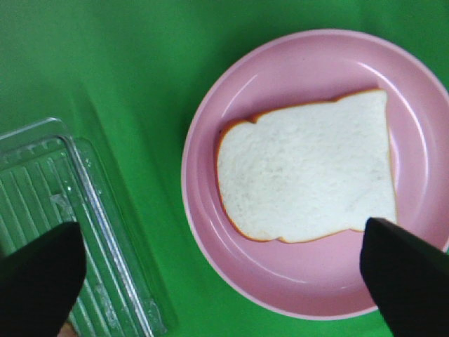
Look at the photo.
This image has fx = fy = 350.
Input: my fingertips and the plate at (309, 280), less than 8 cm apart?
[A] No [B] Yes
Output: A
